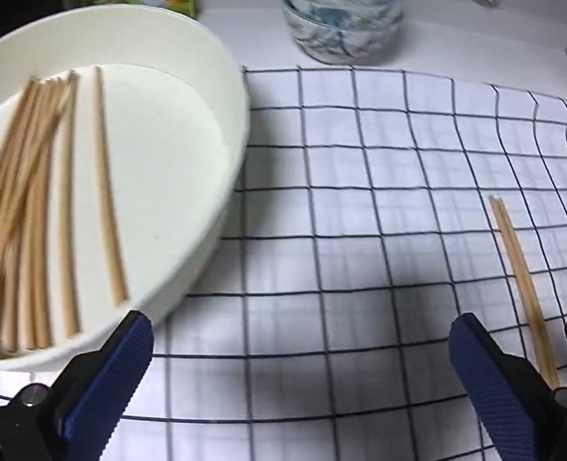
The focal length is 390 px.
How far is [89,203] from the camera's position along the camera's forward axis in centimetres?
23.9

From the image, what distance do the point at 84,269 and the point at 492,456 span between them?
0.28m

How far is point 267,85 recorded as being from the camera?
0.32 meters

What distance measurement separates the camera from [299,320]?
9.21 inches

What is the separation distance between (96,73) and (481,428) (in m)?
0.40

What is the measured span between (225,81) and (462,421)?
0.872 feet

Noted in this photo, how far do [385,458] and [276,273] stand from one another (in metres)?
0.14

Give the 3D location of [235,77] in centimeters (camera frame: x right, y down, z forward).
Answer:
(-2.9, -9.1, 21.9)

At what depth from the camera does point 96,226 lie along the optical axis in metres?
0.23

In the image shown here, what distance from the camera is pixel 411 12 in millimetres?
404

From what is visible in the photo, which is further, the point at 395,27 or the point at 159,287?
the point at 395,27

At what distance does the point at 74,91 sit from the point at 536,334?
41.6 cm

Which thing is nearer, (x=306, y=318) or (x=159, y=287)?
(x=159, y=287)

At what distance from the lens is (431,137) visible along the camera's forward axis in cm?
31.1

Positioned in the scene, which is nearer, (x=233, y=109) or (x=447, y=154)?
(x=233, y=109)

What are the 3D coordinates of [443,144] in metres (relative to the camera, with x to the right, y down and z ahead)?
(0.137, -0.073, 0.309)

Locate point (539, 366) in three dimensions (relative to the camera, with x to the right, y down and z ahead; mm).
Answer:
(177, 98, 217)

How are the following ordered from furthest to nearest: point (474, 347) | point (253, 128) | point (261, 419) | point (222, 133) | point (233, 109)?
point (253, 128) > point (222, 133) > point (233, 109) > point (261, 419) > point (474, 347)

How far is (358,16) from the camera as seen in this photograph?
0.28m

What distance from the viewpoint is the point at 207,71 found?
26.0cm

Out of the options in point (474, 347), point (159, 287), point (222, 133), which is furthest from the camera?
point (222, 133)

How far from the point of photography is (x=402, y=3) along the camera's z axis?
0.29 metres

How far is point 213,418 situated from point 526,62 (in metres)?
0.52
